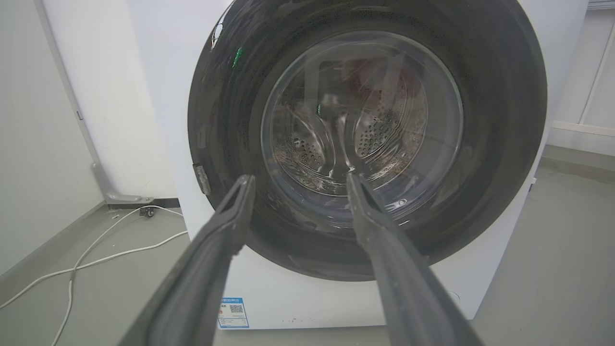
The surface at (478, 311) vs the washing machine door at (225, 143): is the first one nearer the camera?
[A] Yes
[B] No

B

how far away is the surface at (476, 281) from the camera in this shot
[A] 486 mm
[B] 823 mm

A

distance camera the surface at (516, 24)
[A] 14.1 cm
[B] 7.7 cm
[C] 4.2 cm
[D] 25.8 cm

D

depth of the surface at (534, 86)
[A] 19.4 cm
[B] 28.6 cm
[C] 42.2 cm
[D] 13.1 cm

B

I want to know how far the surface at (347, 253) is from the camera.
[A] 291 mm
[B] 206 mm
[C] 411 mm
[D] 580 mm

C

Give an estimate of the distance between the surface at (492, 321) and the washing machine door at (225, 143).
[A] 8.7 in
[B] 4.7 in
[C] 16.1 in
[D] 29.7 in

D

